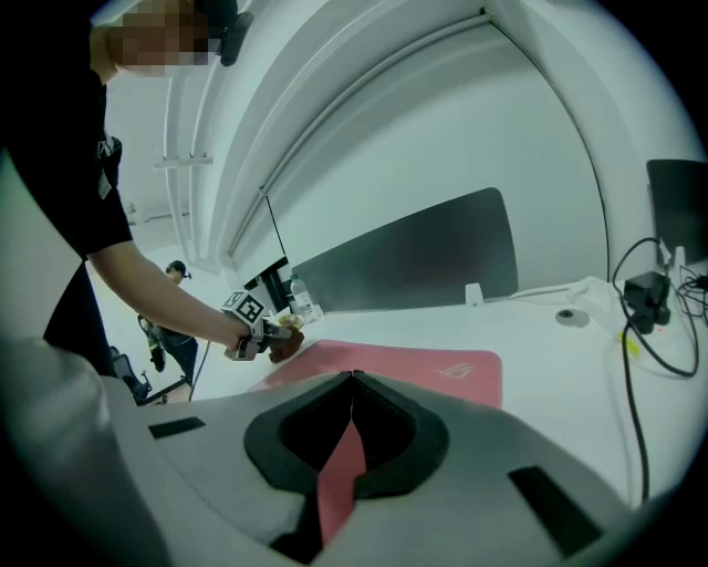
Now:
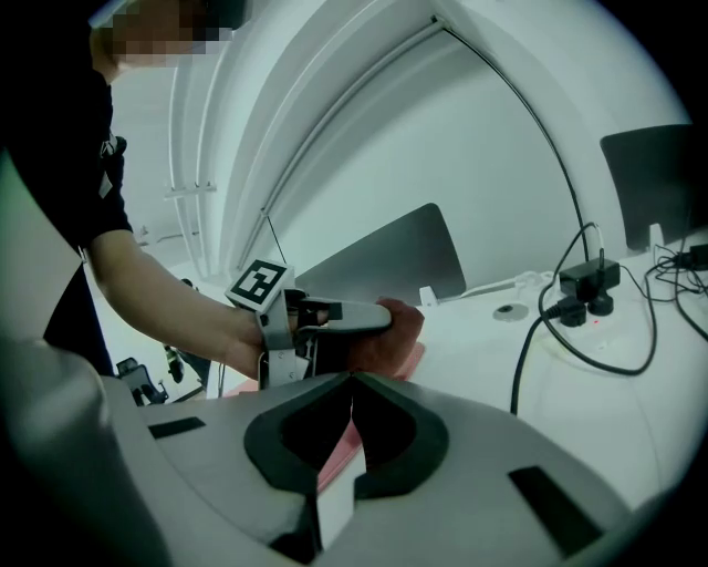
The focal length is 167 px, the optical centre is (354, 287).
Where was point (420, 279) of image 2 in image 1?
[468, 274]
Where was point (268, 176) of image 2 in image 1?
[272, 151]
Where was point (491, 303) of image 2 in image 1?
[548, 307]
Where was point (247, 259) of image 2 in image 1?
[239, 242]
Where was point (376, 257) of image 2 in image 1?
[414, 244]
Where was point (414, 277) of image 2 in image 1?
[459, 271]
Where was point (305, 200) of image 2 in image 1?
[313, 180]
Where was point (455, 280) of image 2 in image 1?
[508, 279]
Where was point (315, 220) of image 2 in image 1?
[323, 202]
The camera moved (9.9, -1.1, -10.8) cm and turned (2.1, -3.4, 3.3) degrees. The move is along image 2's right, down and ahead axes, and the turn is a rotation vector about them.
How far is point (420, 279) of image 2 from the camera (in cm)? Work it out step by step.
Match in image 1: (468, 274)
Lens distortion: too large to triangulate
Depth ~ 43.8 cm
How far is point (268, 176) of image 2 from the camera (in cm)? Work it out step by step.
Match in image 1: (272, 151)
Lens distortion: too large to triangulate
Depth ~ 101.5 cm
